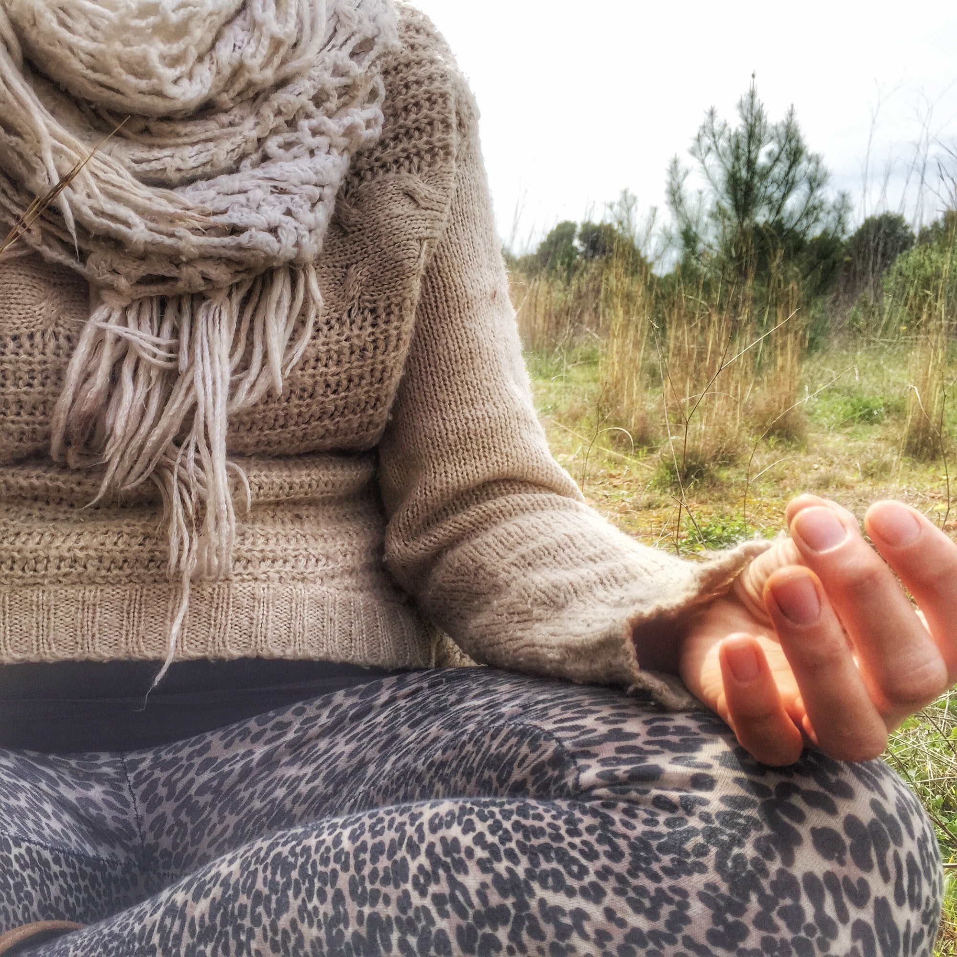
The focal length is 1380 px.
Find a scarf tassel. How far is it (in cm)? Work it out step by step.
Location: (181, 406)
Endpoints: (155, 684), (227, 288)
Size in the image = √((227 - 155)² + (684 - 288)²) = 402 px
Physical size ≈ 25.0 cm
Distance from the camera = focal length × physical size / size in the image = 1380 × 25.0 / 402 = 85.8 cm
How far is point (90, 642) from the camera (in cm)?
87.4
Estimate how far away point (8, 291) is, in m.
0.85
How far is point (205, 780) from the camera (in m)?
0.86
